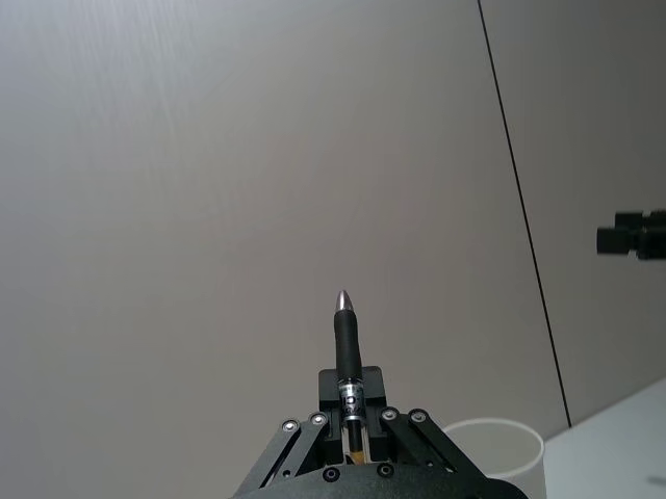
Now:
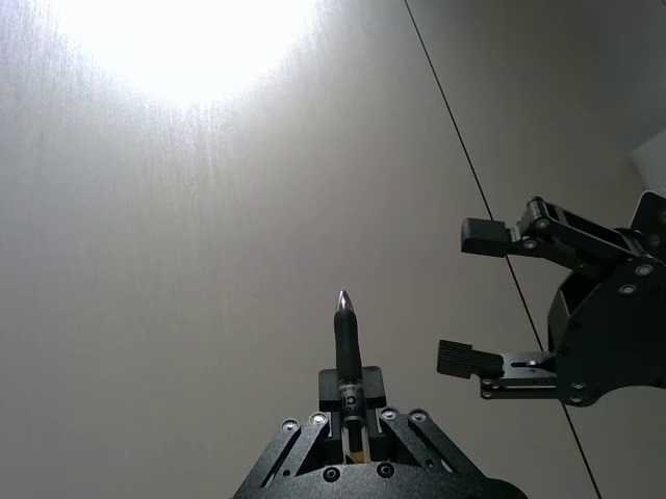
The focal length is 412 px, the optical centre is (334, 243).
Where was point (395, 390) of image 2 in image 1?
[359, 184]
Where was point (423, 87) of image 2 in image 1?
out of view
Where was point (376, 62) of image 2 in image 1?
out of view
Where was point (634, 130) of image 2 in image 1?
out of view
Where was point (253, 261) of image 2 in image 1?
[196, 37]
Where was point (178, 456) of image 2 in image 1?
[135, 243]
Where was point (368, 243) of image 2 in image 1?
[333, 23]
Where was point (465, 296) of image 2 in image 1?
[439, 91]
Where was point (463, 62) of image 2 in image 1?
out of view
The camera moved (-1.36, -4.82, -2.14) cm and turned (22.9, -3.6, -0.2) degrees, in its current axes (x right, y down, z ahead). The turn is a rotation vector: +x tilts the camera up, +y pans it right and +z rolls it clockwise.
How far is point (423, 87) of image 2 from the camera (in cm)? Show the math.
Same point in image 1: out of view, so can't triangulate
Depth by eye ≈ 65.3 cm
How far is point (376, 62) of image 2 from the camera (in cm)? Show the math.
Same point in image 1: out of view, so can't triangulate
Depth by eye ≈ 64.7 cm
